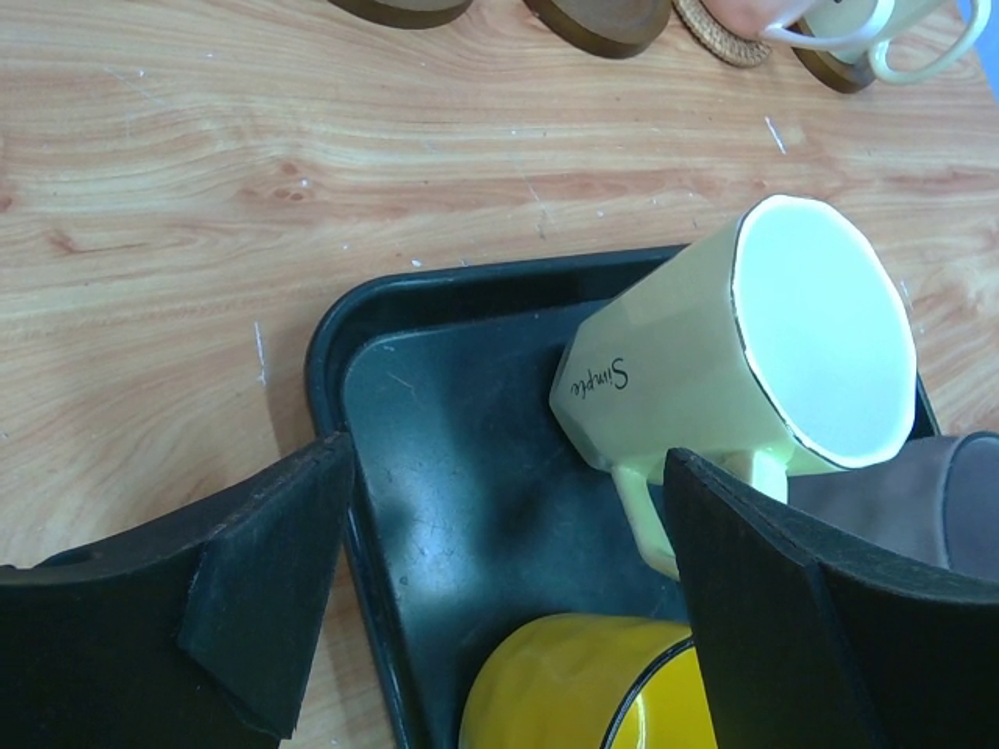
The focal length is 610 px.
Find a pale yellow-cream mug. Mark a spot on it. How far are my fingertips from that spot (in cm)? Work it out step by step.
Where the fingertips would meet: pixel (506, 456), depth ~ 14.9 cm
Pale yellow-cream mug: pixel (750, 345), depth ~ 15.6 cm
Ahead = object depth - fingertip depth = 15.6 - 14.9 = 0.7 cm
Right of the fingertips ~ 6.2 cm
Down from the fingertips ~ -2.7 cm
Distance = sqrt(ahead**2 + right**2 + down**2) = sqrt(0.7**2 + 6.2**2 + (-2.7)**2) = 6.8 cm
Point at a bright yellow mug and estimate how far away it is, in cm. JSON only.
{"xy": [578, 687], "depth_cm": 16.1}
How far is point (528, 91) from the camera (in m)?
0.295
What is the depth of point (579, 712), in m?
0.154
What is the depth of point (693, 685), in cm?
21.5
